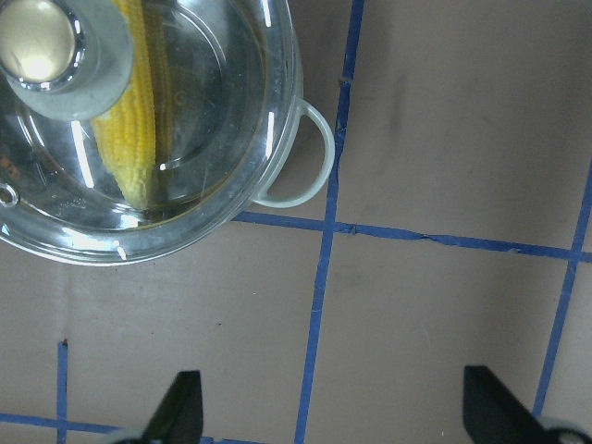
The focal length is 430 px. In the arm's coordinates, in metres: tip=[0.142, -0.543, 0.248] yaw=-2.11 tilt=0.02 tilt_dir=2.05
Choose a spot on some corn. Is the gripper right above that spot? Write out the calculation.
Corn: pixel (124, 129)
Going straight down, the gripper lands at: (314, 254)
Gap right in the image: about -0.134 m
Gap up in the image: about 0.110 m
Image right, in the arm's axes = (cos(yaw), sin(yaw)) = (cos(-2.11), sin(-2.11)) = (-0.513, -0.858)
Image up, in the arm's axes = (-sin(yaw), cos(yaw)) = (0.858, -0.513)
Move = gap right * image right + gap up * image up = -0.134 * (-0.513, -0.858) + 0.110 * (0.858, -0.513) = (0.163, 0.059) m
Goal = tip + move = (0.142, -0.543) + (0.163, 0.059) = (0.305, -0.484) m
Distance to move = sqrt(0.163^2 + 0.059^2) = 0.173 m
Lined up (within 0.02 m)? 0.173 >= 0.02, so no
